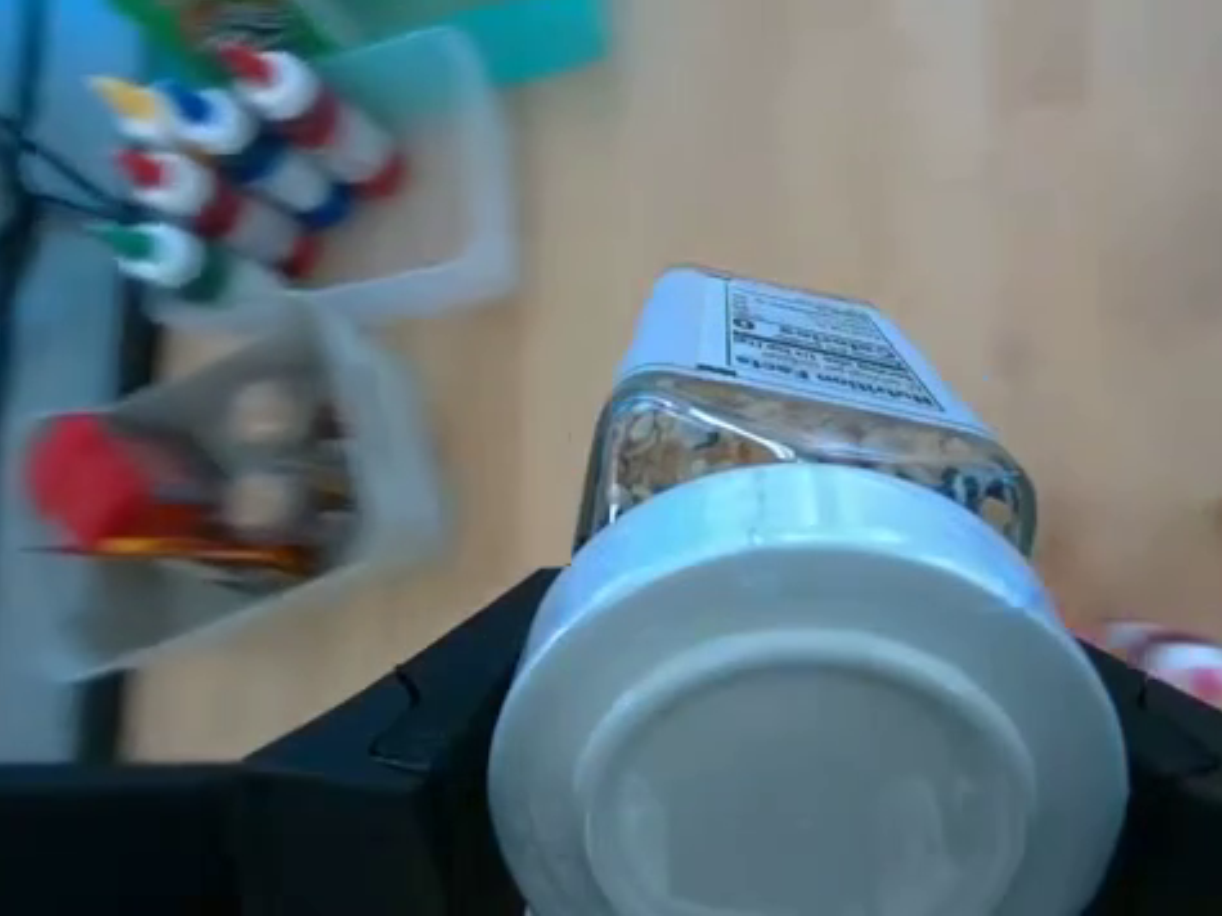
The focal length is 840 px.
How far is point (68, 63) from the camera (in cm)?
167.6
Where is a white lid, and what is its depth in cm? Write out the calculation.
Pixel: (811, 737)
Edges: (510, 690), (1102, 690)
Apparent span = 1102 - 510 = 592 px
Actual span ≈ 4.3 cm
Distance = focal length * actual span / apparent span = 840 * 4.3 / 592 = 6.1 cm
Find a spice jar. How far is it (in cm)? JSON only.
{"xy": [770, 374], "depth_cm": 8.6}
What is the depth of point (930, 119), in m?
0.408
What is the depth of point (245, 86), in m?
0.395
